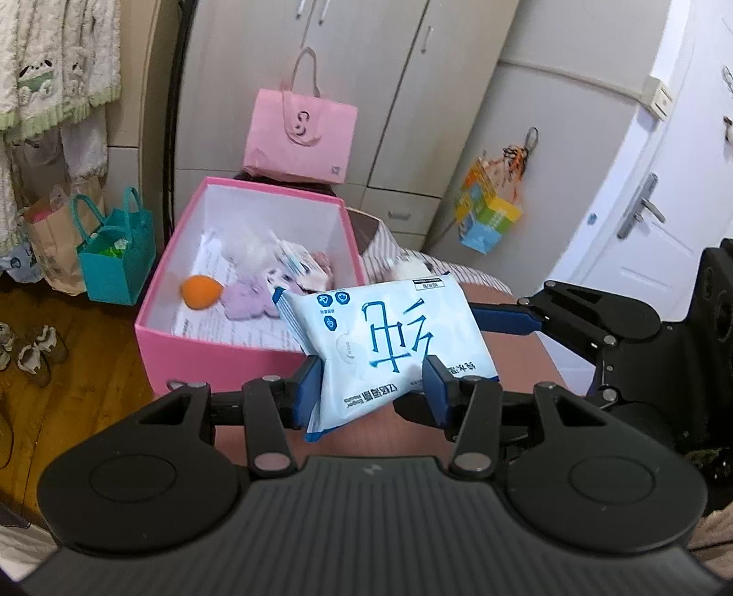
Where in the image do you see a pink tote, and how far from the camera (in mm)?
[300, 138], 932 mm

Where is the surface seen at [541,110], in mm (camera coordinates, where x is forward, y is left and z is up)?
(879, -538, 542)

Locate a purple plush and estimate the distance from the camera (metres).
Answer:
(245, 303), 0.380 metres

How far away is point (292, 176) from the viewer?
96.7cm

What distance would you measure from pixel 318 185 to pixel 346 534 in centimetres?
108.1

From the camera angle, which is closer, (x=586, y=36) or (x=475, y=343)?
(x=475, y=343)

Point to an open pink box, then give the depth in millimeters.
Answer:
(220,362), 243 millimeters

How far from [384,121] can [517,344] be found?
88.3cm

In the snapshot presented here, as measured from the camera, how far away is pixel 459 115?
1.142m

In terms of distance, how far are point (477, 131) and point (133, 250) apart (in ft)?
4.212

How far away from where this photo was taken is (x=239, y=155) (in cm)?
101.2

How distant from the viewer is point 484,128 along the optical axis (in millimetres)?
1160

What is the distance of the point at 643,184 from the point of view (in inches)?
26.89

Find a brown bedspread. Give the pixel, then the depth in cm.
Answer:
[518, 349], 52.5 cm

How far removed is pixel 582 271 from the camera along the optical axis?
849mm

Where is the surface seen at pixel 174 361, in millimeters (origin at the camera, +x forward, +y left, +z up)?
(233, 154, -62)

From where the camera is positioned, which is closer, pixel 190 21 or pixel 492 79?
pixel 190 21

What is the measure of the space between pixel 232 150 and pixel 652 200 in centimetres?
130.4

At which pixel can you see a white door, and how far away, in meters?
(642,220), 0.726 meters

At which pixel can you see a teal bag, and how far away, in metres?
[117, 262], 0.764 metres

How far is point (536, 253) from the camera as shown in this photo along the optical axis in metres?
0.893

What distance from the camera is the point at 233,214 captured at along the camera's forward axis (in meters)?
0.459
